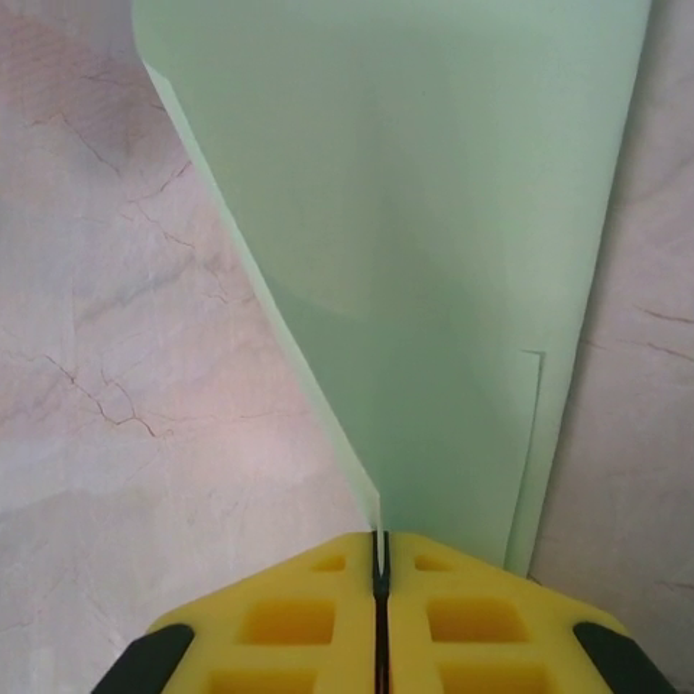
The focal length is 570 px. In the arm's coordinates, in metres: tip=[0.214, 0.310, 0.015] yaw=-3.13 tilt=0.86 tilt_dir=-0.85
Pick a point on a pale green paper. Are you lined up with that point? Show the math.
Pale green paper: pixel (407, 155)
Going straight down, the gripper lands at: (404, 557)
Error right in the picture ≈ 0.005 m
Error up in the picture ≈ 0.071 m
Picture right, in the arm's axes = (cos(yaw), sin(yaw)) = (cos(-3.13), sin(-3.13)) = (-1.000, -0.012)
Picture up, in the arm's axes = (-sin(yaw), cos(yaw)) = (0.012, -1.000)
Move = error right × picture right + error up × picture up = 0.005 × (-1.000, -0.012) + 0.071 × (0.012, -1.000) = (-0.004, -0.071) m
New position = tip + move = (0.214, 0.310) + (-0.004, -0.071) = (0.210, 0.239) m
Distance to move = √((-0.004)² + (-0.071)²) = 0.071 m
Lined up (within 0.02 m)? 0.071 ≥ 0.02, so no
